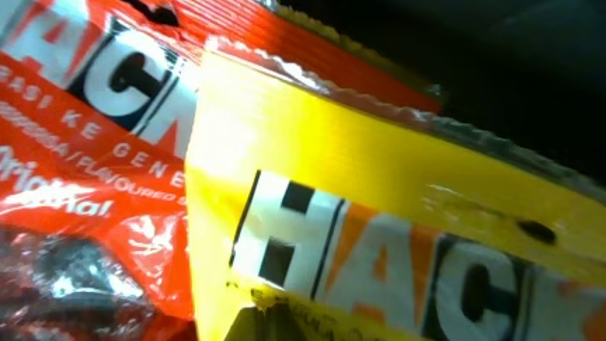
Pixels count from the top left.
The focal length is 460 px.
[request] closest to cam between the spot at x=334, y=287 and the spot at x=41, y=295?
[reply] spot at x=334, y=287
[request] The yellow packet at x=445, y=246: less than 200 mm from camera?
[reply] Yes
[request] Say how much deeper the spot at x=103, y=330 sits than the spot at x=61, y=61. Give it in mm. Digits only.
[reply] 21
